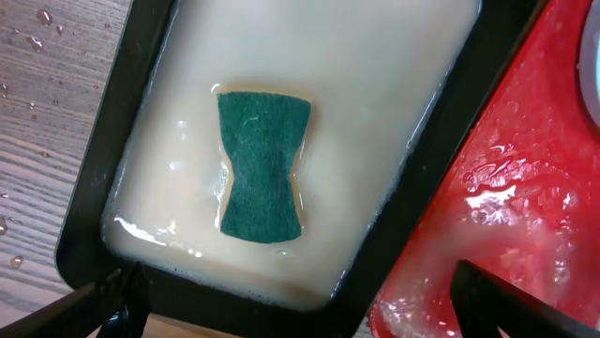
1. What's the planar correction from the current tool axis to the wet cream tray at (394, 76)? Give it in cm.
Right by 6.1 cm / up by 4.0 cm.
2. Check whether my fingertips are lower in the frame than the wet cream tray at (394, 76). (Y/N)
Y.
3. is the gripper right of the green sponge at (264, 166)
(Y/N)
Y.
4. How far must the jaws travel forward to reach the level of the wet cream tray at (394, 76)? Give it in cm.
13.3 cm.
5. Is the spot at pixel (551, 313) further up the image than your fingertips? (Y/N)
N.
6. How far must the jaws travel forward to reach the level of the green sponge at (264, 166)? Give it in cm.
9.4 cm.
